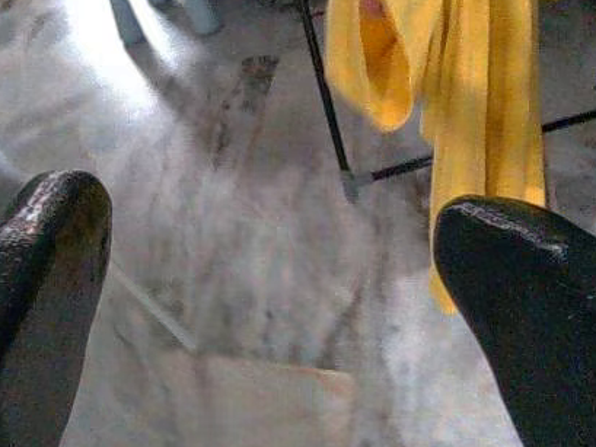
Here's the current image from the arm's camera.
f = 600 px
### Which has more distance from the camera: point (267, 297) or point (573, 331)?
point (267, 297)

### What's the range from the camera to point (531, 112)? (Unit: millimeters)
499 mm

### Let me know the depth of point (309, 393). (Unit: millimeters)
916 mm

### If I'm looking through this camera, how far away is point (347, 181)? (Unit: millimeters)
1114 mm

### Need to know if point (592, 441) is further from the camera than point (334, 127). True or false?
false

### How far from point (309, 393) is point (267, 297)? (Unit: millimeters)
189 mm

